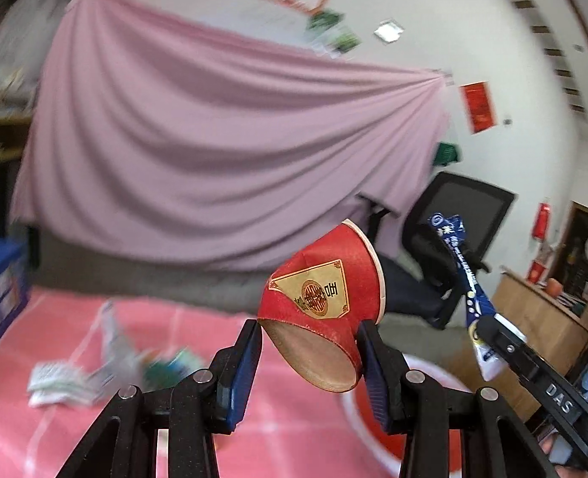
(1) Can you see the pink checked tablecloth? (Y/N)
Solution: Y.
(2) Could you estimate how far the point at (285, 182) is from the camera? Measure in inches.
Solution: Around 40.8 inches.
